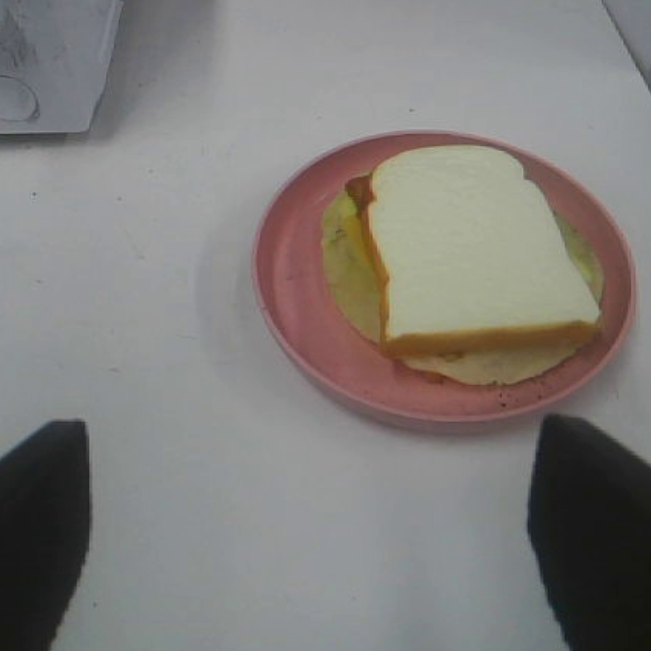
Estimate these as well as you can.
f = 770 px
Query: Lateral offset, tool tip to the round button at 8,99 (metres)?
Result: 0.183 metres left or so.
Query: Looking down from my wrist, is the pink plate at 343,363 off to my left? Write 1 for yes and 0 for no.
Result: 0
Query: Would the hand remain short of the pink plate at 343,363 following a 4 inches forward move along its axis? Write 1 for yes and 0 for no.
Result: 1
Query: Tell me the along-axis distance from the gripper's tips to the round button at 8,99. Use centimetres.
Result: 40.0 centimetres more.
